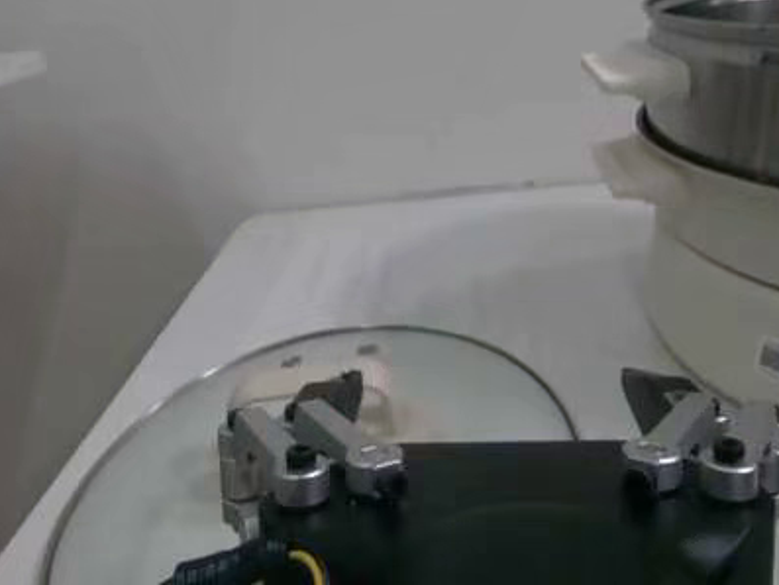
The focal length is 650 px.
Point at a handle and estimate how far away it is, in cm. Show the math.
Pixel: (636, 71)
Opposite edges: (587, 71), (687, 71)
Apparent size = 687 − 587 = 100 px
Physical size ≈ 5.3 cm
Distance = focal length × physical size / apparent size = 650 × 5.3 / 100 = 34.5 cm
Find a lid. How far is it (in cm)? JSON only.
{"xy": [452, 389], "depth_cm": 41.2}
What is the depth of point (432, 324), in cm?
49.6
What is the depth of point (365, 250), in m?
0.63
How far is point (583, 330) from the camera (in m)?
0.47
